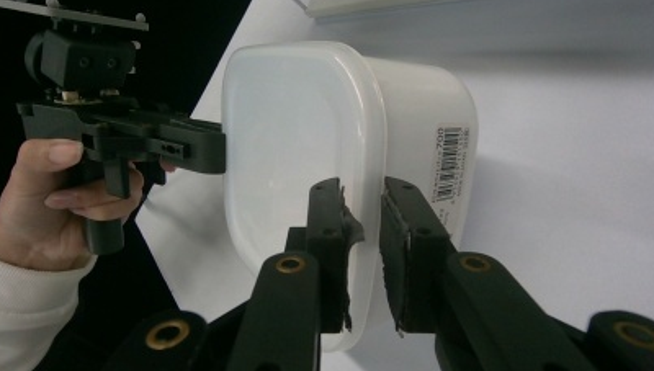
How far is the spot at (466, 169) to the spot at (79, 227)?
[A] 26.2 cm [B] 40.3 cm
[A] 26.2 cm
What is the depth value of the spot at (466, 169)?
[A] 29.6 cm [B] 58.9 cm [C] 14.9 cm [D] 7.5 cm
[C] 14.9 cm
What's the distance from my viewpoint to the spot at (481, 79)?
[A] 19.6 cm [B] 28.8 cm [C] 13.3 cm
[A] 19.6 cm
